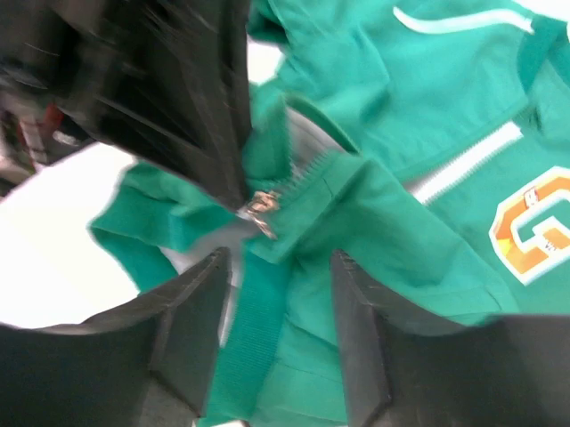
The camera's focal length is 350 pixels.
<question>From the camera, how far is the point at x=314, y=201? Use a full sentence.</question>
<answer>The range from the camera to the point at x=314, y=201 is 17.3 cm.</answer>
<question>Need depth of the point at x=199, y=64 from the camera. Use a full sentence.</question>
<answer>The distance between the lens and the point at x=199, y=64 is 11.8 cm.</answer>
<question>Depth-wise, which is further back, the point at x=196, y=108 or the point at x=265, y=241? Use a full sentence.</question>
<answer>Between the point at x=265, y=241 and the point at x=196, y=108, the one that lies farther from the camera is the point at x=265, y=241.</answer>
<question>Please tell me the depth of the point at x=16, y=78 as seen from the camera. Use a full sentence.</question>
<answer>The distance from the camera to the point at x=16, y=78 is 12.2 cm.</answer>
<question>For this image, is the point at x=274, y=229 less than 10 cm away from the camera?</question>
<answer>No.</answer>
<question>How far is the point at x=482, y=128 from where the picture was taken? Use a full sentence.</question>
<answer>Along the camera's viewing axis, the point at x=482, y=128 is 32.7 cm out.</answer>
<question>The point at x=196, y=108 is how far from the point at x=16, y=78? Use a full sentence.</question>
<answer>The segment joining the point at x=16, y=78 and the point at x=196, y=108 has a length of 6.2 cm.</answer>
